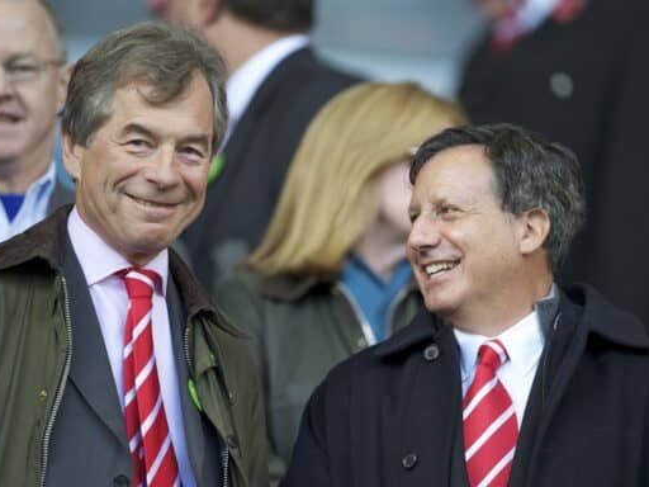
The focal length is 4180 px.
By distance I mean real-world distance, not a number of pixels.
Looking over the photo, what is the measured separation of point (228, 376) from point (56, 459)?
916 millimetres

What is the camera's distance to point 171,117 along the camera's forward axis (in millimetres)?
9500

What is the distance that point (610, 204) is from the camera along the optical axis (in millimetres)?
15211

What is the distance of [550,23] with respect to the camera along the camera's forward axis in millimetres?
15789

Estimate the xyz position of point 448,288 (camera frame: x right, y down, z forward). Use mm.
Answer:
(298, 109, 10086)

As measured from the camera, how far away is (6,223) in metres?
11.0

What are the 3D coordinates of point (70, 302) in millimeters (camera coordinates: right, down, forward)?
(-572, 133, 9406)

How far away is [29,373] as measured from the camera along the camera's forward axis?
9234 millimetres

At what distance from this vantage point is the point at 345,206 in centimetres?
1211

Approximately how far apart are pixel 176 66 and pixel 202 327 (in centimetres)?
71

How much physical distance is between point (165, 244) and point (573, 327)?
1.03 m

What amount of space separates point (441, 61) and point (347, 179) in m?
6.87

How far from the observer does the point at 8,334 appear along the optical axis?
9.30 metres

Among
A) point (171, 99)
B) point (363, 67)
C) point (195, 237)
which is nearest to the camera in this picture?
point (171, 99)

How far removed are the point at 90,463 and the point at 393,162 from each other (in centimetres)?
320

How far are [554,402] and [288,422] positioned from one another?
208cm

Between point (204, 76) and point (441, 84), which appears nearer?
point (204, 76)

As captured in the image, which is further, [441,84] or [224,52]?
[441,84]

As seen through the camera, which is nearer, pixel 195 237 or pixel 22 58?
pixel 22 58

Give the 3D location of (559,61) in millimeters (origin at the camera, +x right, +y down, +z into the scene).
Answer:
(872, -674, 15492)

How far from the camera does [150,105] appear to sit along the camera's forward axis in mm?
9461

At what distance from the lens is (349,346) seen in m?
11.9

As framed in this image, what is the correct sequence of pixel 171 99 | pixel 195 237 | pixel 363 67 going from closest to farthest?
pixel 171 99
pixel 195 237
pixel 363 67
